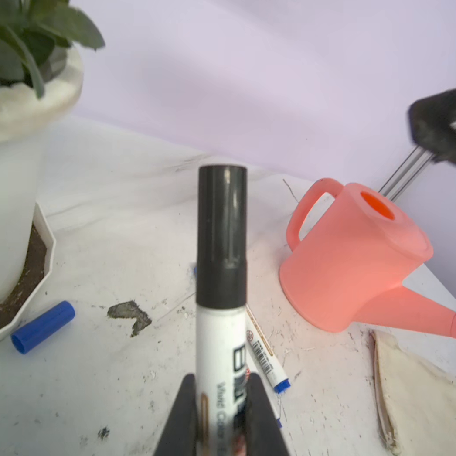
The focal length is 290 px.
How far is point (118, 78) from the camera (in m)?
0.367
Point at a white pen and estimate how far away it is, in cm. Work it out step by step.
Location: (224, 444)
Opposite edges: (196, 327), (245, 327)
Size in the image = 245 - 196 = 49 px
Actual size ~ 1.2 cm
Distance from the camera = focal length * actual size / size in the image = 290 * 1.2 / 49 = 7.1 cm
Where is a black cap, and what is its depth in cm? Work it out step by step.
Location: (215, 184)
Opposite edges: (197, 236), (245, 237)
Size in the image = sqrt((245 - 197)**2 + (237 - 236)**2) = 48 px
Actual size ~ 1.1 cm
Distance from the camera = focal length * actual size / size in the image = 290 * 1.1 / 48 = 6.6 cm
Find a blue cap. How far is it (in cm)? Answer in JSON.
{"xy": [44, 325], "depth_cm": 18.1}
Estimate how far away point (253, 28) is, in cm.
38.0
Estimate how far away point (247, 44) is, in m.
0.391
